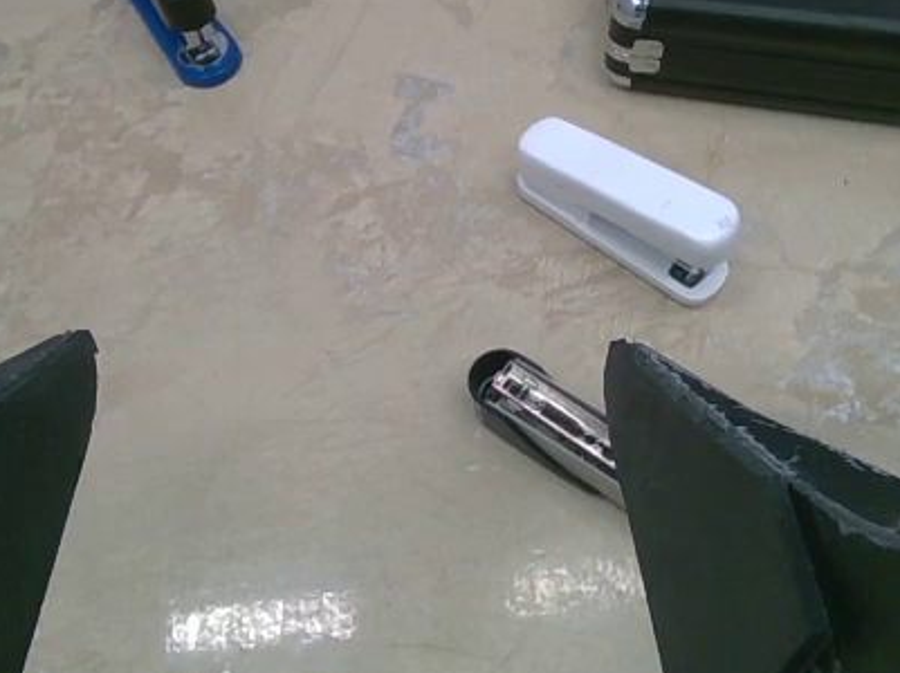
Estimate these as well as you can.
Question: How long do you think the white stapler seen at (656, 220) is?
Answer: 10.1 centimetres

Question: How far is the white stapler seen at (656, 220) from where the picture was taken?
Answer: 35.7 centimetres

